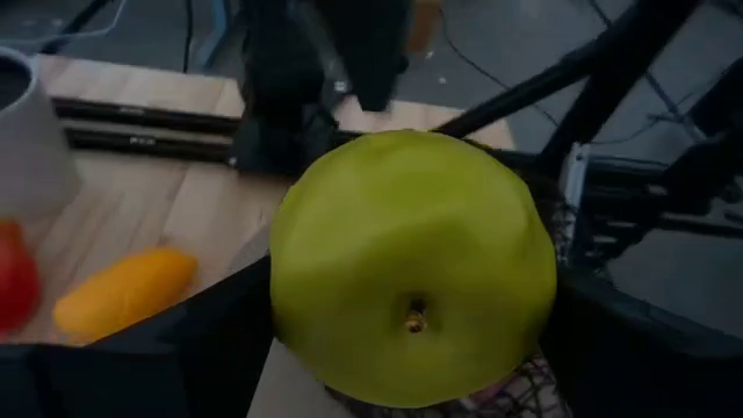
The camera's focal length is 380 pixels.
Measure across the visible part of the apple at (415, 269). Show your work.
True size ≈ 6.5 cm
Edges: (271, 269), (555, 269)
Apparent size = 555 - 271 = 284 px
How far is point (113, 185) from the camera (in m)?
0.451
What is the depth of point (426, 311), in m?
0.083
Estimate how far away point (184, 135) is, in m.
0.505
